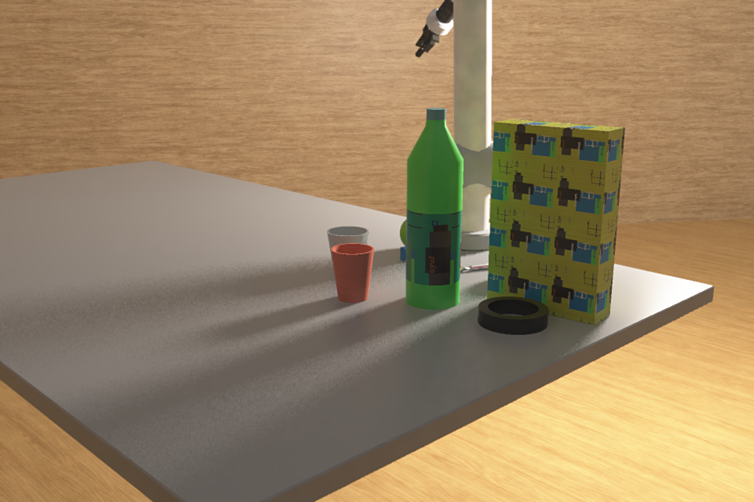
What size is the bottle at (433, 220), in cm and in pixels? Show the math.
Actual span ~ 31.3 cm
Opposite edges: (432, 309), (436, 108)
Span in the image = sqrt((436 - 432)**2 + (309 - 108)**2) = 201 px
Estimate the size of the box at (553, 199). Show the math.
Actual span ~ 28.1 cm
Opposite edges: (545, 304), (559, 122)
Span in the image = sqrt((559 - 545)**2 + (304 - 122)**2) = 183 px
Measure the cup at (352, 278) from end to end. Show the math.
Actual span ~ 10.2 cm
Opposite edges: (352, 243), (352, 302)
Span in the image = 302 - 243 = 59 px
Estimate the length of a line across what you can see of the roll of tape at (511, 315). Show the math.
Actual span ~ 10.2 cm
Opposite edges: (477, 315), (547, 315)
Span in the image = 547 - 477 = 70 px
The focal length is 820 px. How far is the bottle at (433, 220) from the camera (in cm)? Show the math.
Distance = focal length * actual span / span in the image = 820 * 31.3 / 201 = 127.7 cm
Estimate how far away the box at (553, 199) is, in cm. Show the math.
Distance = focal length * actual span / span in the image = 820 * 28.1 / 183 = 125.9 cm
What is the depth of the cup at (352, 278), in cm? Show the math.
Distance = focal length * actual span / span in the image = 820 * 10.2 / 59 = 141.8 cm
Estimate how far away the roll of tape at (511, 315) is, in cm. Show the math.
Distance = focal length * actual span / span in the image = 820 * 10.2 / 70 = 119.5 cm
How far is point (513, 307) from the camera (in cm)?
127.0
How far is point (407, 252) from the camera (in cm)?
130.1
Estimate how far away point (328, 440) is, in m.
0.882
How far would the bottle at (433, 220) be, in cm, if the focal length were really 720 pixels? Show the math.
Distance = focal length * actual span / span in the image = 720 * 31.3 / 201 = 112.1 cm
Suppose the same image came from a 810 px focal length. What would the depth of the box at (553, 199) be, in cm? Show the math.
Distance = focal length * actual span / span in the image = 810 * 28.1 / 183 = 124.4 cm
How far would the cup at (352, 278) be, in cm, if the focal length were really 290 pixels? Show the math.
Distance = focal length * actual span / span in the image = 290 * 10.2 / 59 = 50.1 cm
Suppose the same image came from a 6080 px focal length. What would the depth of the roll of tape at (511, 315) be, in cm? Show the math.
Distance = focal length * actual span / span in the image = 6080 * 10.2 / 70 = 885.9 cm
